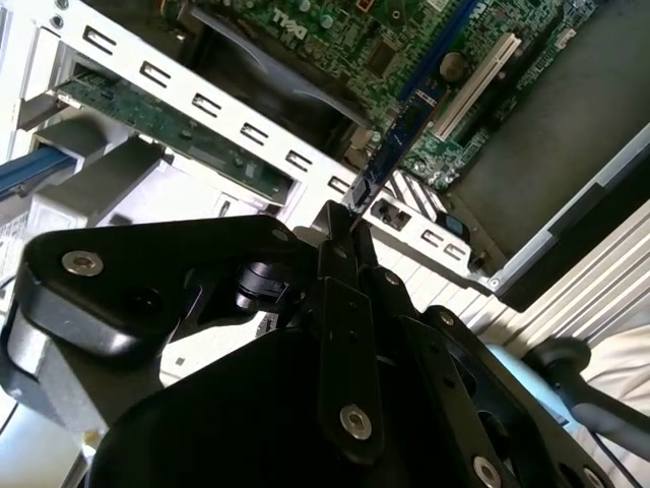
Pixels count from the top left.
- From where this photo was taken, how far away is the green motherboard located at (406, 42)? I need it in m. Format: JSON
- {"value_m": 0.295}
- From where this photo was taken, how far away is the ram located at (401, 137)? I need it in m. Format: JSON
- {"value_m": 0.143}
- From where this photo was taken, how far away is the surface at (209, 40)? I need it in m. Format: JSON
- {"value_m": 0.171}
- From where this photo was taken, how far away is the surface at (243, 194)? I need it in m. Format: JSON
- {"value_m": 0.287}
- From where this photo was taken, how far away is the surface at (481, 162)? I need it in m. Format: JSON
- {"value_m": 0.330}
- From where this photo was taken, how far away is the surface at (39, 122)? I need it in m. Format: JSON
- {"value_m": 0.233}
